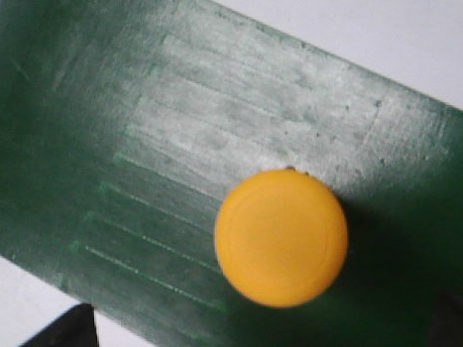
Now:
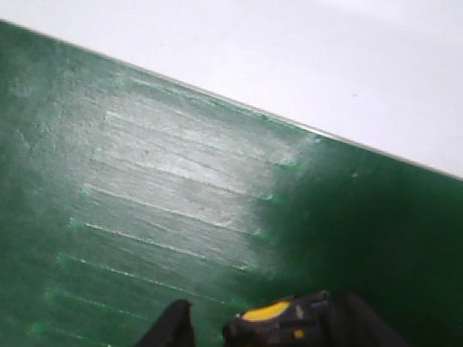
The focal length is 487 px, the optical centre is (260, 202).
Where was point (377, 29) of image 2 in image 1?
out of view
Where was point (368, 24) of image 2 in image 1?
out of view
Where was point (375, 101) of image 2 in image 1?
out of view
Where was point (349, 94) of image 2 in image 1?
out of view
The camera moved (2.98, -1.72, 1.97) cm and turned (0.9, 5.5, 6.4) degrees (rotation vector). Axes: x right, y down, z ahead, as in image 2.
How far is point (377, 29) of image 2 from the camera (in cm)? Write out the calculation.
In image 1: out of view, so can't triangulate
Estimated depth ≈ 25.7 cm
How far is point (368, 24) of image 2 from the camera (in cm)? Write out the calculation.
In image 1: out of view, so can't triangulate
Estimated depth ≈ 25.8 cm
